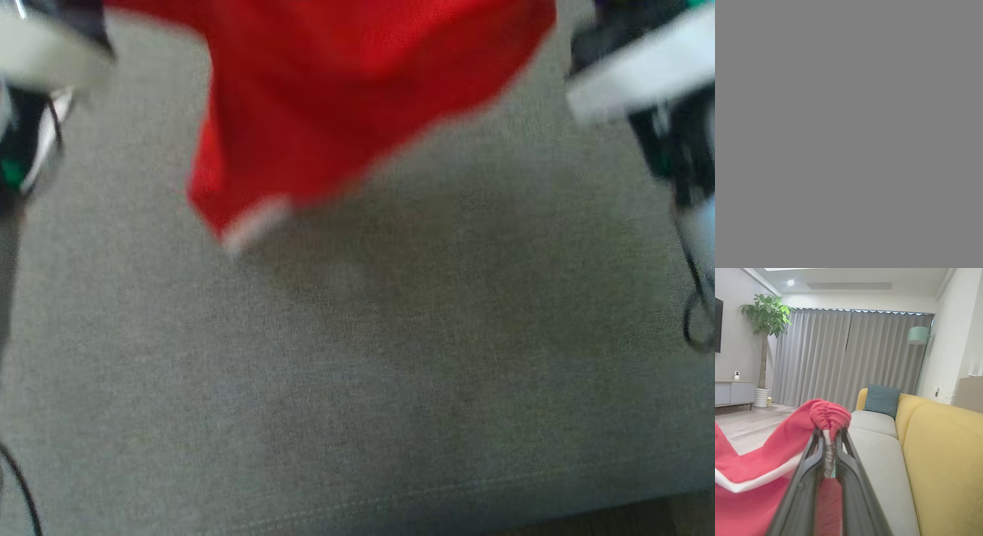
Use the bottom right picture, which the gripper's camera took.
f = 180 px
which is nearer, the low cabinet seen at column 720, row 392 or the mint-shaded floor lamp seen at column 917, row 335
The low cabinet.
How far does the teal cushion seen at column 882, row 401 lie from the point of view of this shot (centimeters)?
267.6 centimeters.
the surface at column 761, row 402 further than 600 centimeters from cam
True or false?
False.
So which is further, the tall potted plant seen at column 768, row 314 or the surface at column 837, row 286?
The surface at column 837, row 286.
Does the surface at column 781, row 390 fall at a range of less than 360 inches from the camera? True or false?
True.
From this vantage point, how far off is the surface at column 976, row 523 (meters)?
0.381 meters.
